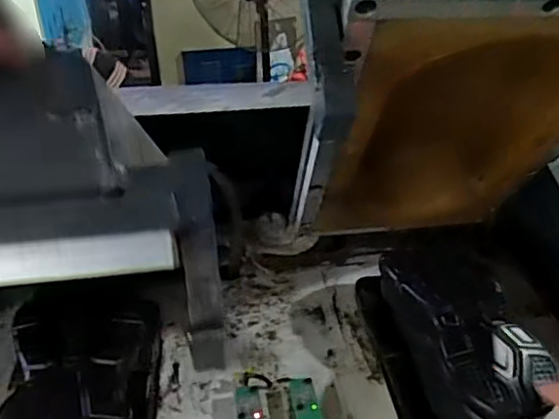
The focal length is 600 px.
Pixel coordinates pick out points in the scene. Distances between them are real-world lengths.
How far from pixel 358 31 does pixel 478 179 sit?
39.7 cm

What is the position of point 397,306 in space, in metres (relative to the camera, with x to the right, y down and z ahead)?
(0.138, 0.114, 0.689)

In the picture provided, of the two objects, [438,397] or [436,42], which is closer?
[436,42]

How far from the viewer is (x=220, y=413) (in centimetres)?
64.4

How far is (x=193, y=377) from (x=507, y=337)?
1.160ft

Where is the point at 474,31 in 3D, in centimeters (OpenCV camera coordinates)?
(13.7, -12.6, 41.3)

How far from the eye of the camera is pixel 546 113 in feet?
1.868

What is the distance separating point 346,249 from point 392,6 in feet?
1.876

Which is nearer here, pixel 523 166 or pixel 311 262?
pixel 523 166

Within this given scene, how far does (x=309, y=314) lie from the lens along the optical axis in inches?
31.18

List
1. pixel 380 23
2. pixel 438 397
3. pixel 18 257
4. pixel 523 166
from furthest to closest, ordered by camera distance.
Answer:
pixel 523 166
pixel 438 397
pixel 380 23
pixel 18 257

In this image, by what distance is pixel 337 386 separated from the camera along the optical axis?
673mm

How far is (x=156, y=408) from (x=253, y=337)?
5.99 inches

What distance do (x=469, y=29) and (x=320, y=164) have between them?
0.243 metres

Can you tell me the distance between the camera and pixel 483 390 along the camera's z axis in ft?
1.702

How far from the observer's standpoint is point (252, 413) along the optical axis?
60.4 centimetres

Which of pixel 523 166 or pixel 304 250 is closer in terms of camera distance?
pixel 523 166

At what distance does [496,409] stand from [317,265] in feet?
1.437

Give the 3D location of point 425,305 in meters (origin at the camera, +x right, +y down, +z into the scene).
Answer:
(0.156, 0.102, 0.622)

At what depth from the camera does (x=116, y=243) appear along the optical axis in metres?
0.354

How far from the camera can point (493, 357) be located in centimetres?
55.0

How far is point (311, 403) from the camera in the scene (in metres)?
0.612

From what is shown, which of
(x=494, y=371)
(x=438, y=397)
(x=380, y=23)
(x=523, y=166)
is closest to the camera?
(x=380, y=23)
